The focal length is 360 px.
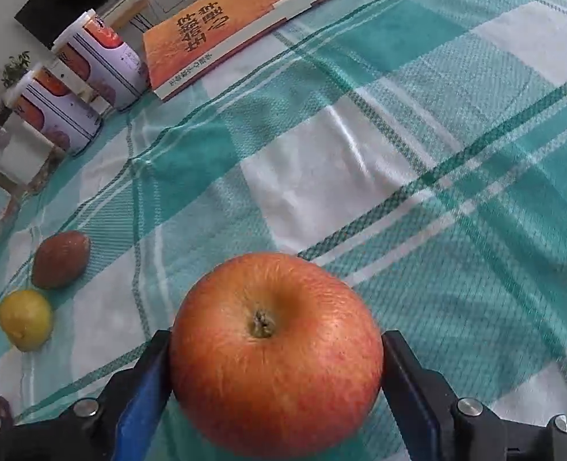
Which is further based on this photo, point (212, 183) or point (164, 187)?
point (164, 187)

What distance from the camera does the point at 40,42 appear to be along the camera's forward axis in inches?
77.34

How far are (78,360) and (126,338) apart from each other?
2.22 inches

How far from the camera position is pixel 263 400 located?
0.082 m

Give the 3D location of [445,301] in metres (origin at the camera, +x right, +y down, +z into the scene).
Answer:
(0.064, 0.028, 0.128)

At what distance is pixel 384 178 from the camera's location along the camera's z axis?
0.167m

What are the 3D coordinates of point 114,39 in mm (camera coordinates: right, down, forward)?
(-189, -217, 325)

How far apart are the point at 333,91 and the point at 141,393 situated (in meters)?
0.199

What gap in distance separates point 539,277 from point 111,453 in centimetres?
15.2

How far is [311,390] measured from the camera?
0.272 ft

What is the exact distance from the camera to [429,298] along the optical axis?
0.132 meters

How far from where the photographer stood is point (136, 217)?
0.821 feet

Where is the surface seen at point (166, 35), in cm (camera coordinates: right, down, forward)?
(-13.3, -22.5, 34.7)

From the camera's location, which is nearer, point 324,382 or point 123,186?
point 324,382

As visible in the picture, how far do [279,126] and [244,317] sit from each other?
0.504 ft

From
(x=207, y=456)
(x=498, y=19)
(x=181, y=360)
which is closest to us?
(x=181, y=360)

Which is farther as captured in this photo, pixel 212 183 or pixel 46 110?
pixel 46 110

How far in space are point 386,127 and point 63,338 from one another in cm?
27.3

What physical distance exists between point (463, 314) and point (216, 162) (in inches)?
6.96

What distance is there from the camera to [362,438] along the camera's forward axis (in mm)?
117

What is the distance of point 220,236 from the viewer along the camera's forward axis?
0.199 m

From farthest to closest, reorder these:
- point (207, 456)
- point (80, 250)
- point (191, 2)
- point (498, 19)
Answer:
point (191, 2) → point (80, 250) → point (498, 19) → point (207, 456)

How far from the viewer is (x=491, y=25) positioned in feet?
0.592
